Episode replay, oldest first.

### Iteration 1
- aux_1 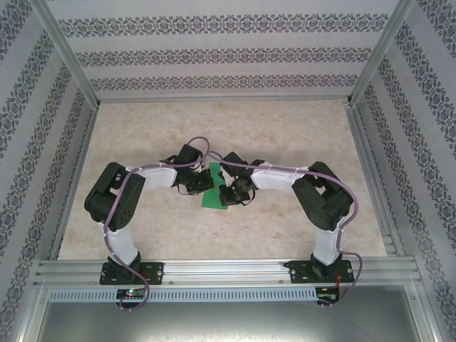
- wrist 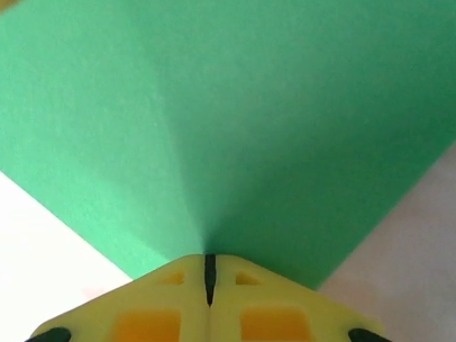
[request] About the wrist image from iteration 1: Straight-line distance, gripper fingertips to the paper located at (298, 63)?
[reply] About 2.0 in

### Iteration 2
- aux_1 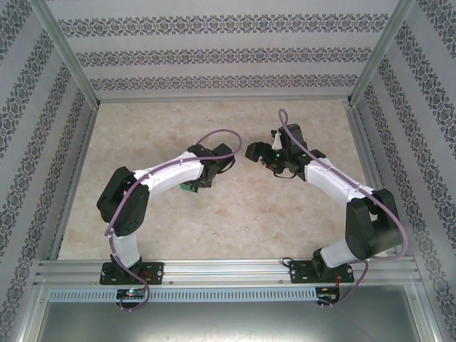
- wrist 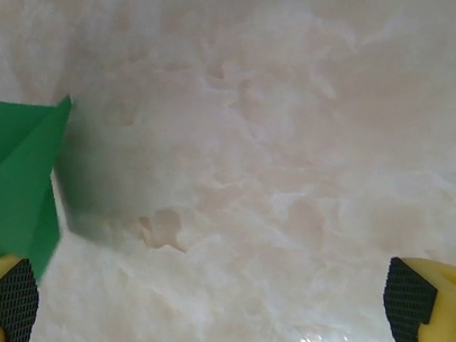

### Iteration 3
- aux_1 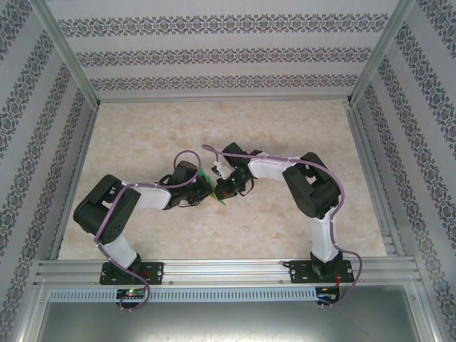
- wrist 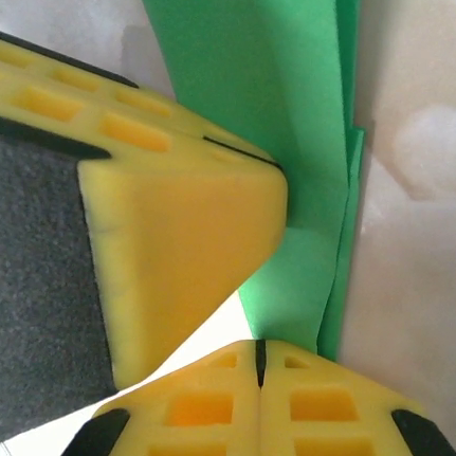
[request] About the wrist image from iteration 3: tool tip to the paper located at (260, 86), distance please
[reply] About 2.4 in
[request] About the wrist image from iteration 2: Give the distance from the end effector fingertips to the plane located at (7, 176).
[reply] About 8.1 in
